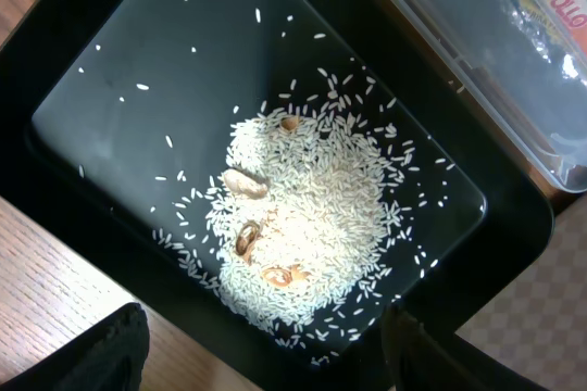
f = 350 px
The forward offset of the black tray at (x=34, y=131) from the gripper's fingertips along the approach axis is 0.124 m.
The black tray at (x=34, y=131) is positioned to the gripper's left.
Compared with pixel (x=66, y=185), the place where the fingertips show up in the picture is lower.
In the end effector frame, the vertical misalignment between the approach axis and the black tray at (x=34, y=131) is 0.017 m up.
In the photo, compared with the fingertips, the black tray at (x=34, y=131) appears higher.
